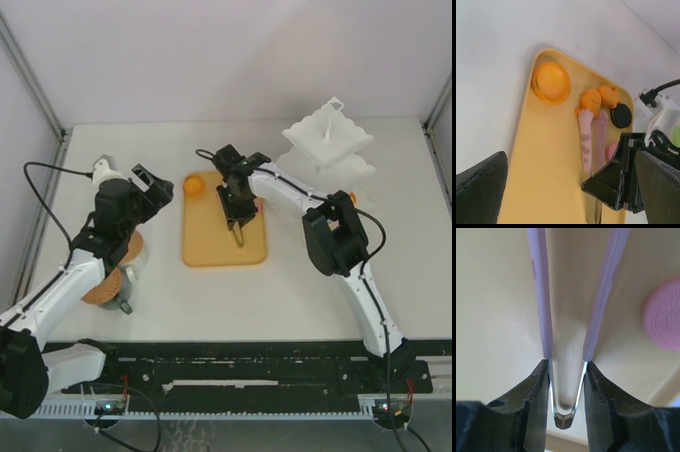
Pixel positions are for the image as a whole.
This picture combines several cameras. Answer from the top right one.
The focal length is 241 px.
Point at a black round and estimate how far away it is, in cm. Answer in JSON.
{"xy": [621, 115], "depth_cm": 44.5}
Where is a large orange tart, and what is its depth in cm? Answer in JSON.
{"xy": [550, 82], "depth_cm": 35.0}
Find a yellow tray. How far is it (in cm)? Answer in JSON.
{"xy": [548, 205], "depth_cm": 33.8}
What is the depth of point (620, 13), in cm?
51.3
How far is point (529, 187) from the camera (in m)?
0.33
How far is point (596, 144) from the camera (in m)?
0.41
